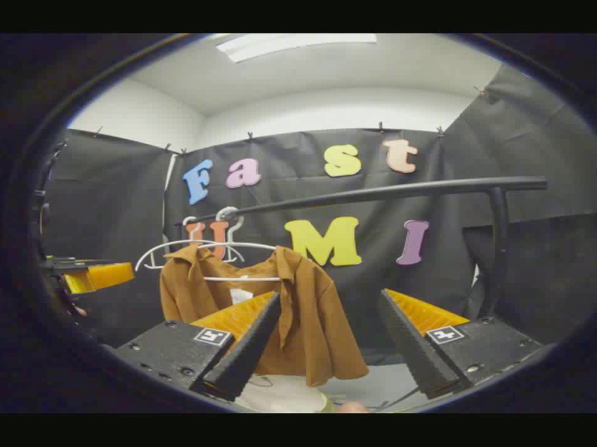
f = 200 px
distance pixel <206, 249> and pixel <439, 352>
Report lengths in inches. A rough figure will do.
19 inches
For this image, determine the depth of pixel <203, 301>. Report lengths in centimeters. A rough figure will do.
I'd say 38 centimeters.
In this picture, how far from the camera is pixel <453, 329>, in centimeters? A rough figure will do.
It's about 7 centimeters away.
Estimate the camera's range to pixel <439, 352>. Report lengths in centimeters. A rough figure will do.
5 centimeters.
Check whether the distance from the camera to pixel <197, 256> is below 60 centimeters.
yes
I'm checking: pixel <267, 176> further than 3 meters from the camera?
no
